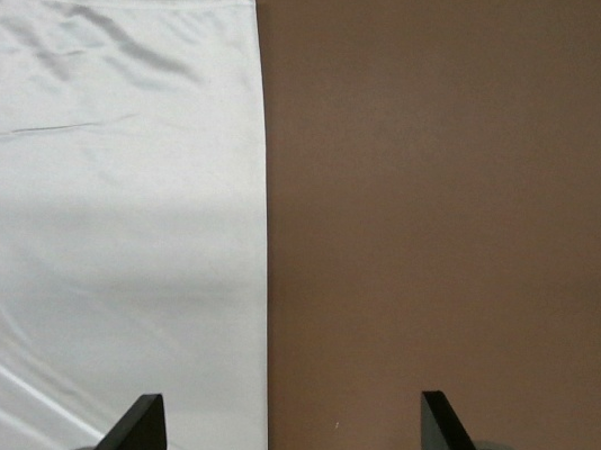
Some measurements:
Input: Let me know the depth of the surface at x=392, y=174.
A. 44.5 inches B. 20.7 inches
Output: B
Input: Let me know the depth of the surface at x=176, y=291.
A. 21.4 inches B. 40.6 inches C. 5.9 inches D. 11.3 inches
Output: A
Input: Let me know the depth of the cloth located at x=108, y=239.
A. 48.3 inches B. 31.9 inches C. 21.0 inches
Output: C
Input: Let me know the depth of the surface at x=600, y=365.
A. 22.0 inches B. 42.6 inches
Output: A
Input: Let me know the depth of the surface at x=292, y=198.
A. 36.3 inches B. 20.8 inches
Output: B
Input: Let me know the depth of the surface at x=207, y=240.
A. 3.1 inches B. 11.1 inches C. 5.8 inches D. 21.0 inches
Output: D
